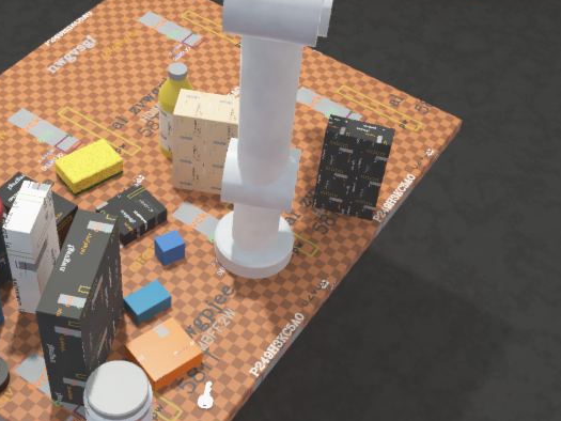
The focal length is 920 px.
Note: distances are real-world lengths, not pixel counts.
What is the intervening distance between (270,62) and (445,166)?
1.501 m

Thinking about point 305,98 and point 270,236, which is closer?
point 270,236

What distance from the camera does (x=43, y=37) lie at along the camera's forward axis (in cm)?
267.0

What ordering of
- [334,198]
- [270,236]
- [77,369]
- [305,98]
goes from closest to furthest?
[77,369]
[270,236]
[334,198]
[305,98]

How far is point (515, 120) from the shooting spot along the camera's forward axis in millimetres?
2618

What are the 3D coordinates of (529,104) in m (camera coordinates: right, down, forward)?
(0.711, -0.304, 2.668)

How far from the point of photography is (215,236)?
1.420 meters

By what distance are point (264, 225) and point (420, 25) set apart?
1689 mm

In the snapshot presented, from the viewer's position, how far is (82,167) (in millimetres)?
1487

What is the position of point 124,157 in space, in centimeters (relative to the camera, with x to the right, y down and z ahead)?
(-26.5, -9.0, 155.5)

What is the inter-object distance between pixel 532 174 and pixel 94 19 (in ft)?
4.176

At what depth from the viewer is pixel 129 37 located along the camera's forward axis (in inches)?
69.46

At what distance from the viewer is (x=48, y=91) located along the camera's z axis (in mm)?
1646

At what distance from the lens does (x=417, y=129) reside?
1.667 m

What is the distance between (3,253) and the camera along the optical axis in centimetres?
130.7

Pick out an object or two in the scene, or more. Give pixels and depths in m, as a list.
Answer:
- box (352, 167): 1.433 m
- block (169, 247): 1.392 m

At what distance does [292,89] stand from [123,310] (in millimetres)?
455

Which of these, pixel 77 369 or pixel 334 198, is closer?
pixel 77 369
